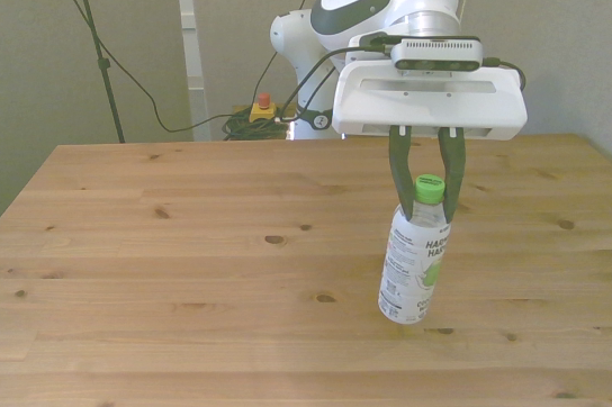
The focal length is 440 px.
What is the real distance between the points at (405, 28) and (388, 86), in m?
0.065
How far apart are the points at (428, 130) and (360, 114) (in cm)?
8.1
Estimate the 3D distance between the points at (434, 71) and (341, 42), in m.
0.126
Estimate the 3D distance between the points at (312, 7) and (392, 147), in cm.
21.9
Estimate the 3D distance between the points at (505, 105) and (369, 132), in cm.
13.8
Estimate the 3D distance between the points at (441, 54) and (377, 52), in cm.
6.6
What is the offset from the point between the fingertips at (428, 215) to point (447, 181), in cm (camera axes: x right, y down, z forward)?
1.9, -3.4, -0.1
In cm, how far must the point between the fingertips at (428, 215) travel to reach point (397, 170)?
5.4
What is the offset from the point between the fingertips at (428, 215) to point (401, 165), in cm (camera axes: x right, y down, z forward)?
-2.3, -5.0, 1.1
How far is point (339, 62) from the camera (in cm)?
58.6
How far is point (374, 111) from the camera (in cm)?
47.0
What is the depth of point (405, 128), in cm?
46.5
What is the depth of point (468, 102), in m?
0.459
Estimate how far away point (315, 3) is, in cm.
55.0
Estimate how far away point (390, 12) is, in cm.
50.6
